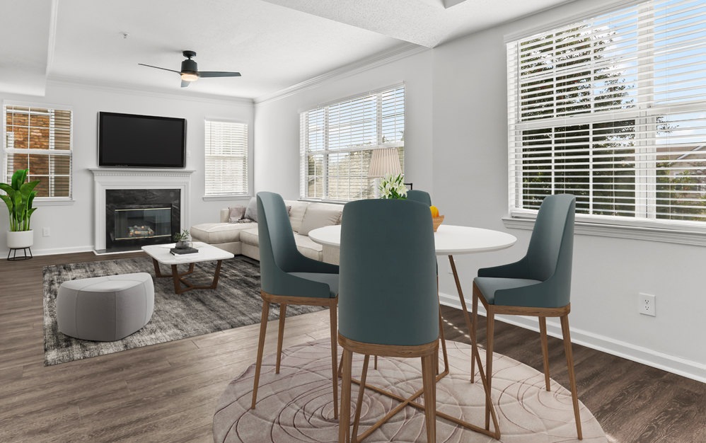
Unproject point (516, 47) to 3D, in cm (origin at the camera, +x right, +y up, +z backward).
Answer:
(129, 137, -334)

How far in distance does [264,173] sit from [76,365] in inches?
207

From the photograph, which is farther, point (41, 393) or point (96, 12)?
point (96, 12)

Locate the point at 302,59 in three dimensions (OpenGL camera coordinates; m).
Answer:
(-0.61, 1.95, -5.07)

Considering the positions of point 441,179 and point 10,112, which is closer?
point 441,179

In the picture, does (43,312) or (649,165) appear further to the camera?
(43,312)

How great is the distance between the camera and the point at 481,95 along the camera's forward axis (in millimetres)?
3570

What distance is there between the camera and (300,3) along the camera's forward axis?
290cm

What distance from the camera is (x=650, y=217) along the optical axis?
2682 mm

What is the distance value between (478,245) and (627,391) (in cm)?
130

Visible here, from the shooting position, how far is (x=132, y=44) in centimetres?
462

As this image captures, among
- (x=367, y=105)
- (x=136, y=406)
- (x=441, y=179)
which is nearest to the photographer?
(x=136, y=406)

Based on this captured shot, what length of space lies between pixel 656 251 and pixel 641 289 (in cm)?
26

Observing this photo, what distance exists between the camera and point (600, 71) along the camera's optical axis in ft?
9.36

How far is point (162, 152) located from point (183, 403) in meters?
5.72

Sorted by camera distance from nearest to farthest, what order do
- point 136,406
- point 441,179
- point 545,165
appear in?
point 136,406
point 545,165
point 441,179

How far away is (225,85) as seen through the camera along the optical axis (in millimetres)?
6559

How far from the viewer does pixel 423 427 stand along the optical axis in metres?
1.85

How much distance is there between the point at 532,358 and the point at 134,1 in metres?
4.08

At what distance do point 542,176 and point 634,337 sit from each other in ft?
4.13

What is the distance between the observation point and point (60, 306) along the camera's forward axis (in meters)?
2.93

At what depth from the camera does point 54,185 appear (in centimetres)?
624

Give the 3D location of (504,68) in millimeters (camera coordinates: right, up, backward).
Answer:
(1216, 1227, -3402)
